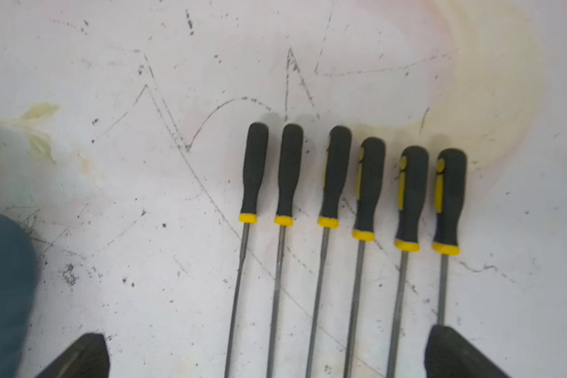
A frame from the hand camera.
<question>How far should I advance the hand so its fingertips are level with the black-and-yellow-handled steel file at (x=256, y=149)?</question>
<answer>14 centimetres.</answer>
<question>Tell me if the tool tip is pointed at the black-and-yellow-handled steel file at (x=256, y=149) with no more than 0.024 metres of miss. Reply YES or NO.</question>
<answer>YES.</answer>
